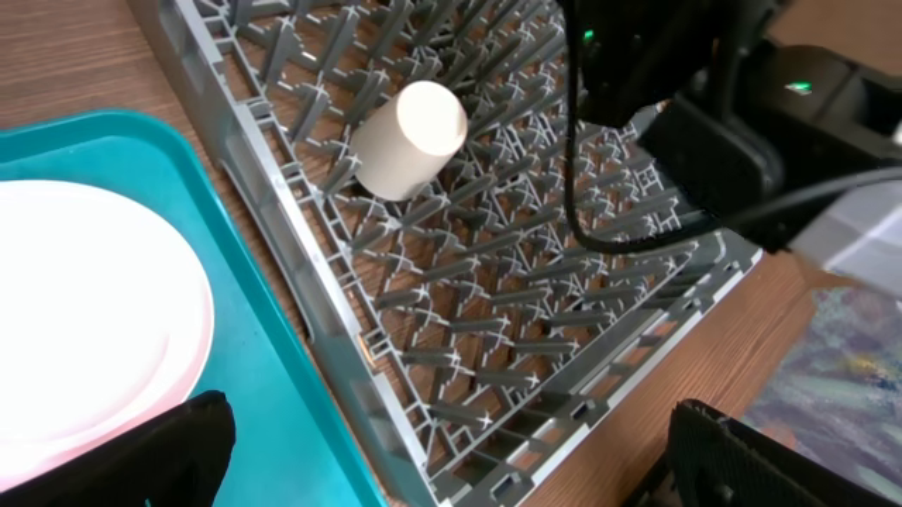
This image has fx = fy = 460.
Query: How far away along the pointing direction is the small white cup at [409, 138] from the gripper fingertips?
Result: roughly 24.8 centimeters
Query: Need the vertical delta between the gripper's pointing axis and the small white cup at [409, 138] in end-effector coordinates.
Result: 0.5 centimeters up
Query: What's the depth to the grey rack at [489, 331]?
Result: roughly 39.7 centimeters
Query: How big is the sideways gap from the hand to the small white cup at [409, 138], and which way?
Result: 2.9 centimeters to the left
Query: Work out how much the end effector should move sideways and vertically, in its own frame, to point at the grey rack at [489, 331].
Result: 3.3 centimeters to the right; 16.2 centimeters down
